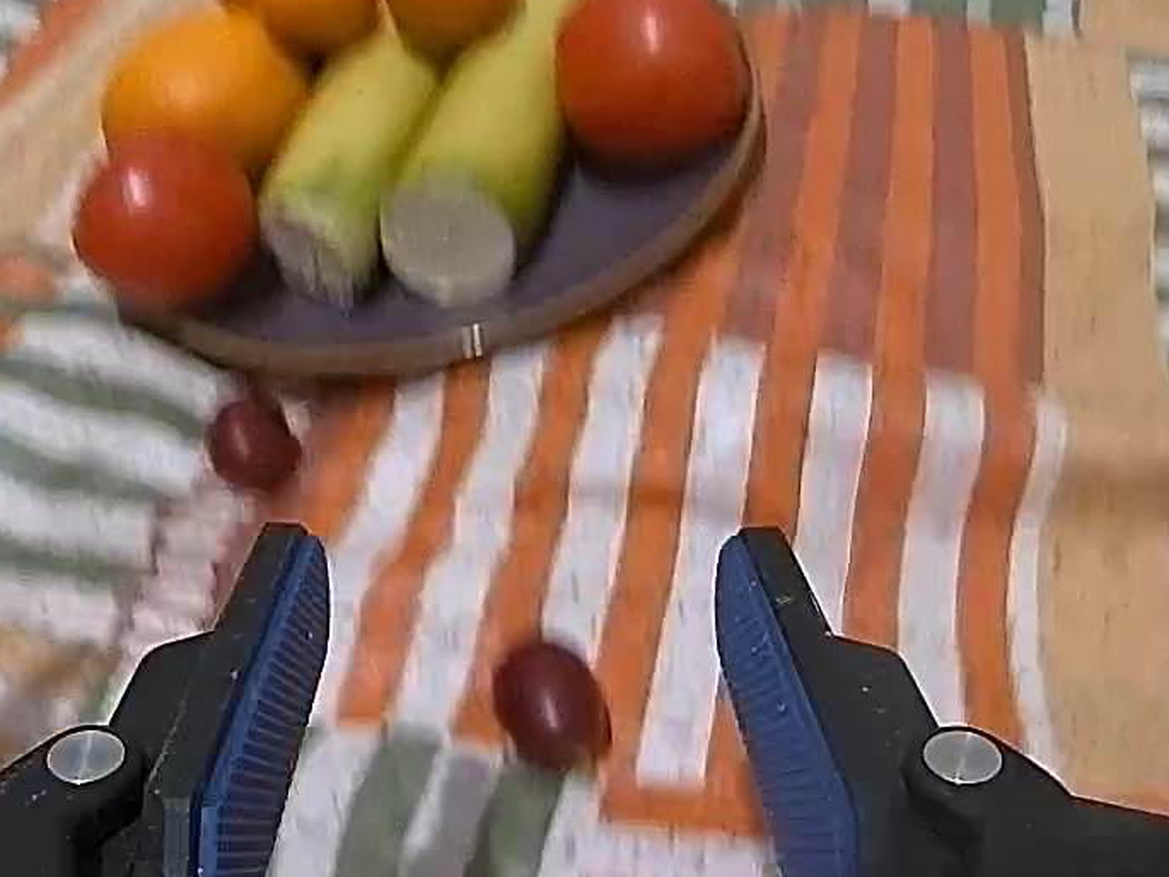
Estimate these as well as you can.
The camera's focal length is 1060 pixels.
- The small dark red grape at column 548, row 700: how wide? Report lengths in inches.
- 0.7 in
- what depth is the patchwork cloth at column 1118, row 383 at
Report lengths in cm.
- 21.5 cm
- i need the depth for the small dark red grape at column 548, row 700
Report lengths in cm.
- 17.5 cm
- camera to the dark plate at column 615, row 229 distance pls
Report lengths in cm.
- 26.2 cm
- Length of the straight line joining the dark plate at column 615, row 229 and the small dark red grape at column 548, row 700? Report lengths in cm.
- 12.5 cm
